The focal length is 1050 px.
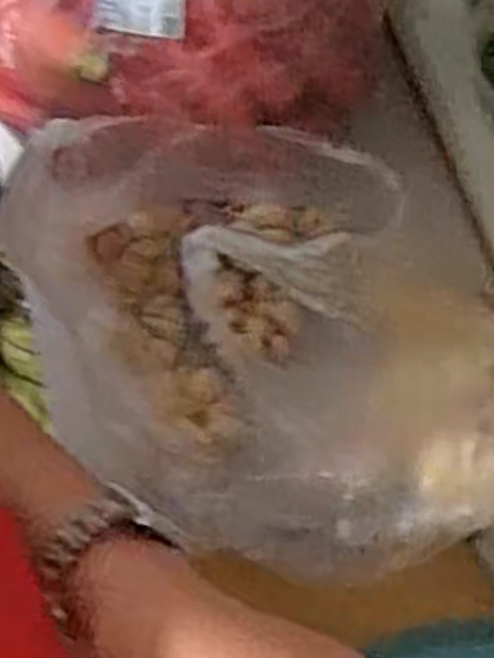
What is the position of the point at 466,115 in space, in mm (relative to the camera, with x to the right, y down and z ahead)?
(137, -133, 640)

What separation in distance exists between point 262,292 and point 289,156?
0.288 feet

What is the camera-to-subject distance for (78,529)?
404 mm

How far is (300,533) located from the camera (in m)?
0.531

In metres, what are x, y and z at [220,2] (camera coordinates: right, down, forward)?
(-0.016, -0.188, 0.592)

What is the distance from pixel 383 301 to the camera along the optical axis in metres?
0.543

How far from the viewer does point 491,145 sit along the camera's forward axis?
2.106 ft

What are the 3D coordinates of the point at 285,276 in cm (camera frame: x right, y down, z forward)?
(1.7, -2.2, 44.7)

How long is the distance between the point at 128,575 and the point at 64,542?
29 mm

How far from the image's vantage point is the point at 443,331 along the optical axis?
53.3 cm

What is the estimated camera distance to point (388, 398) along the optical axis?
545 mm

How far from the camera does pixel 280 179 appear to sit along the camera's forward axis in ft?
1.854

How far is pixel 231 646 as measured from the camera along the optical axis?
0.361 metres

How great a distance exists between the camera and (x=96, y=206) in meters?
0.531

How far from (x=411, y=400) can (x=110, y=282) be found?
173 millimetres
